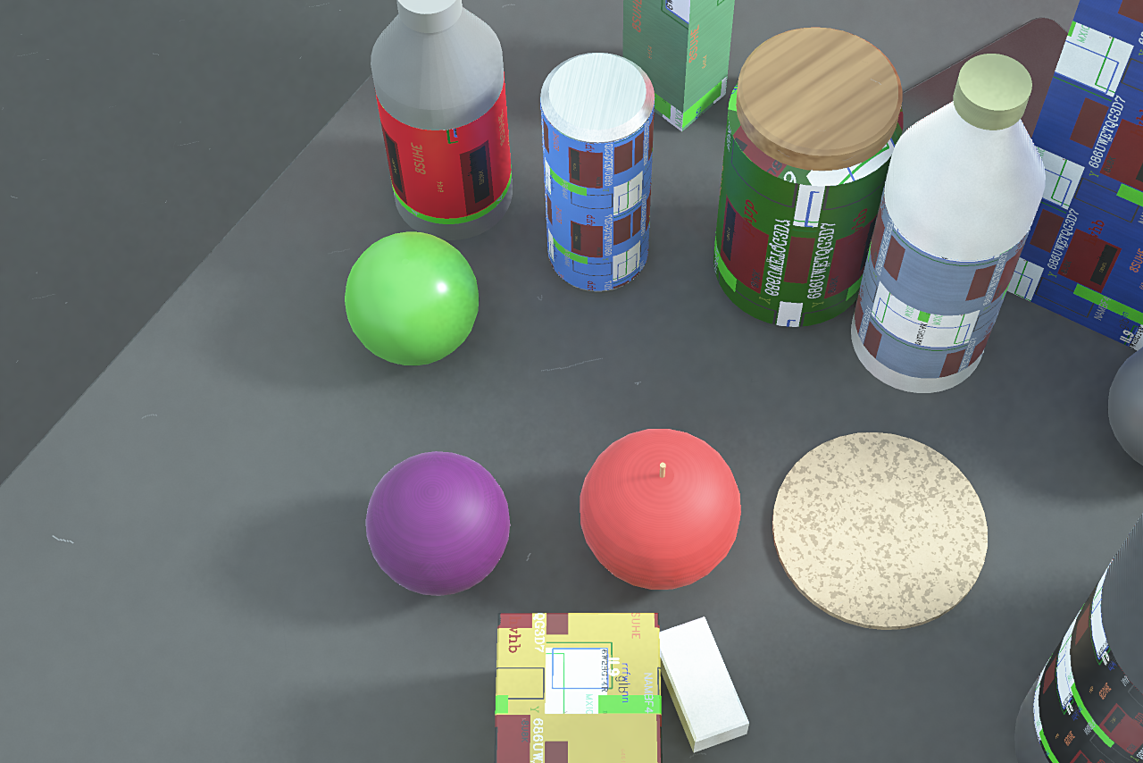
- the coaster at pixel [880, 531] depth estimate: 82.2 centimetres
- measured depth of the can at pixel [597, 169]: 80.1 centimetres
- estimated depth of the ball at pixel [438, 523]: 76.3 centimetres
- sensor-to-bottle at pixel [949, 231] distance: 74.4 centimetres
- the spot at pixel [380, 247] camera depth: 83.9 centimetres
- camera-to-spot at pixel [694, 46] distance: 89.2 centimetres
